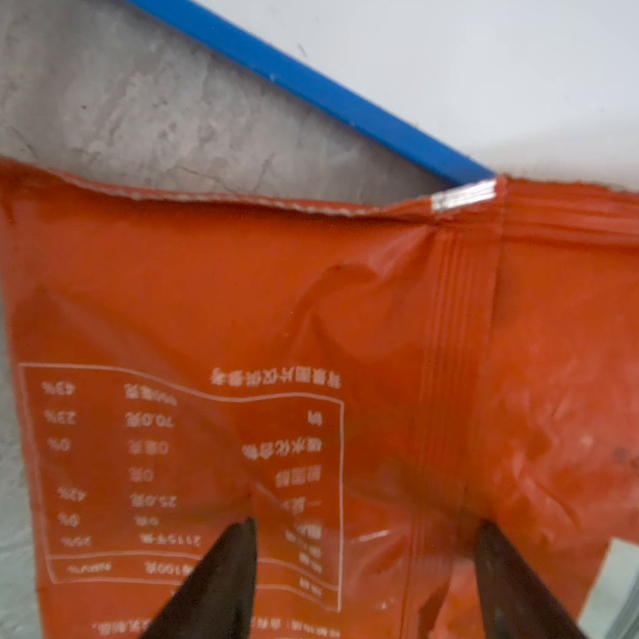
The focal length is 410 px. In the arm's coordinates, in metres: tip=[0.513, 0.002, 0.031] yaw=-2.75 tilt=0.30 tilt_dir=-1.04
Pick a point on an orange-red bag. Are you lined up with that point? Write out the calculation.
Orange-red bag: at (564, 330)
Where the gripper would land: (368, 540)
Error right in the image: about 0.040 m
Error up in the image: about 0.048 m
Image right, in the arm's axes = (cos(yaw), sin(yaw)) = (cos(-2.75), sin(-2.75)) = (-0.924, -0.382)
Image up, in the arm's axes = (-sin(yaw), cos(yaw)) = (0.382, -0.924)
Move = error right * image right + error up * image up = 0.040 * (-0.924, -0.382) + 0.048 * (0.382, -0.924) = (-0.019, -0.060) m
Target = tip + move = (0.513, 0.002) + (-0.019, -0.060) = (0.494, -0.058) m
Distance to move = sqrt((-0.019)^2 + (-0.060)^2) = 0.063 m
Lined up (within 0.02 m)? 0.063 >= 0.02, so no
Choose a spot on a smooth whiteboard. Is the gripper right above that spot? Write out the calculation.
Smooth whiteboard: at (628, 42)
Where the gripper would land: (368, 540)
Error right in the image: about 0.046 m
Error up in the image: about 0.098 m
Image right, in the arm's axes = (cos(yaw), sin(yaw)) = (cos(-2.75), sin(-2.75)) = (-0.924, -0.382)
Image up, in the arm's axes = (-sin(yaw), cos(yaw)) = (0.382, -0.924)
Move = error right * image right + error up * image up = 0.046 * (-0.924, -0.382) + 0.098 * (0.382, -0.924) = (-0.005, -0.108) m
Target = tip + move = (0.513, 0.002) + (-0.005, -0.108) = (0.508, -0.106) m
Distance to move = sqrt((-0.005)^2 + (-0.108)^2) = 0.108 m
Lined up (within 0.02 m)? 0.108 >= 0.02, so no
